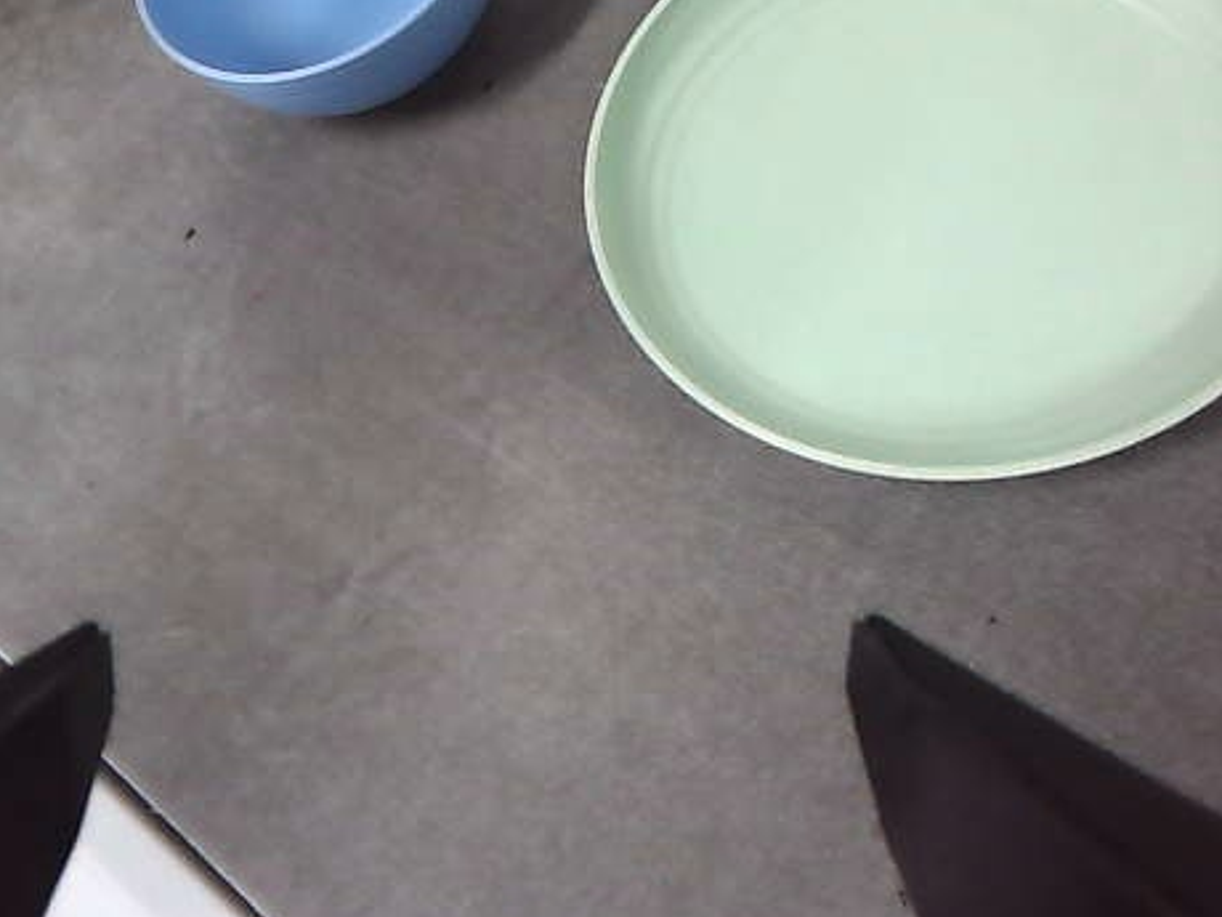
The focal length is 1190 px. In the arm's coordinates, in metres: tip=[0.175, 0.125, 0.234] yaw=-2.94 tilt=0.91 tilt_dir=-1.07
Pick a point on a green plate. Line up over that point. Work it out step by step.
Green plate: pixel (962, 163)
Where the gripper would land: (775, 867)
Offset right in the image ≈ 0.075 m
Offset up in the image ≈ 0.190 m
Image right, in the arm's axes = (cos(yaw), sin(yaw)) = (cos(-2.94), sin(-2.94)) = (-0.980, -0.200)
Image up, in the arm's axes = (-sin(yaw), cos(yaw)) = (0.200, -0.980)
Move = offset right * image right + offset up * image up = 0.075 * (-0.980, -0.200) + 0.190 * (0.200, -0.980) = (-0.035, -0.201) m
New position = tip + move = (0.175, 0.125) + (-0.035, -0.201) = (0.140, -0.076) m
Length of the move = sqrt((-0.035)^2 + (-0.201)^2) = 0.204 m
Already lined up (within 0.02 m)? 0.204 >= 0.02, so no
